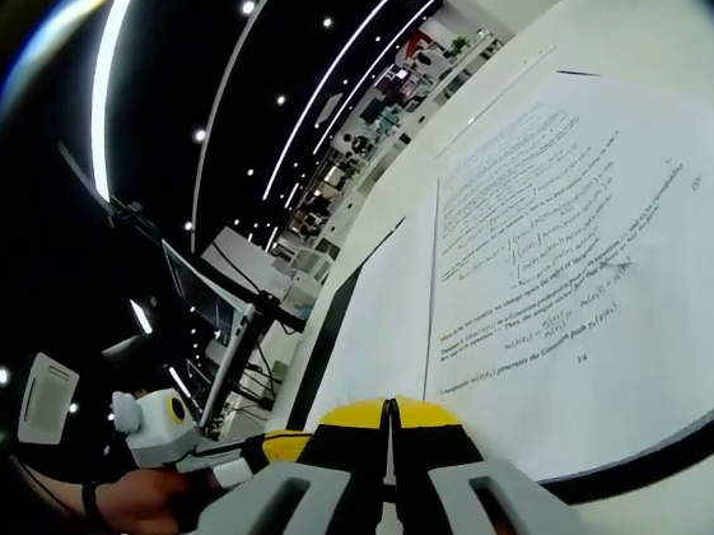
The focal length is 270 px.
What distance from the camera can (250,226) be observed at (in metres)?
5.289

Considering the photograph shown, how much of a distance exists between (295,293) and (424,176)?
3.953 meters

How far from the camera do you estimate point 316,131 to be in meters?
5.547

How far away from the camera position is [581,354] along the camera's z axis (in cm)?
5.4

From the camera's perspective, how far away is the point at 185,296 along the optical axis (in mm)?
674

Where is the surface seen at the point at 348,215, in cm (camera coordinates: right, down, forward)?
(-9.7, -53.7, 277.1)

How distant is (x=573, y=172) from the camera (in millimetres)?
94

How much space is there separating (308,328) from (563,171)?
54.0 cm

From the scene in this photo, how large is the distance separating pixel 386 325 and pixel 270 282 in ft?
14.753

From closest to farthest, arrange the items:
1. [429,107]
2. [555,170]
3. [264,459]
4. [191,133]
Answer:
[555,170] → [264,459] → [429,107] → [191,133]

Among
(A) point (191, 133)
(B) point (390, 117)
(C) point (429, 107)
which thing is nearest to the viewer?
(C) point (429, 107)

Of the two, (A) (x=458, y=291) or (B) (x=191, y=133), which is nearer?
(A) (x=458, y=291)

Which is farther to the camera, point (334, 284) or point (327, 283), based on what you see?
point (327, 283)

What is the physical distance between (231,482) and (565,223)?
10.99 inches

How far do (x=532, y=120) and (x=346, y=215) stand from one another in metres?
2.663

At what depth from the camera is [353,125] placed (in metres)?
5.428

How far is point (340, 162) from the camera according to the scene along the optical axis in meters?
5.546

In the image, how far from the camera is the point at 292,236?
5.412 meters

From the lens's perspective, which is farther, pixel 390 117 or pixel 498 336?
pixel 390 117

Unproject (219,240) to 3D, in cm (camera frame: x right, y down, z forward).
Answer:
(-264.3, -54.9, 467.5)

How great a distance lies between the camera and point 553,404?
0.054 m

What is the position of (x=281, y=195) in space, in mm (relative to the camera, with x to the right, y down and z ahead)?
(-1625, -1543, 5489)

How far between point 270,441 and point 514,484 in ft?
0.725
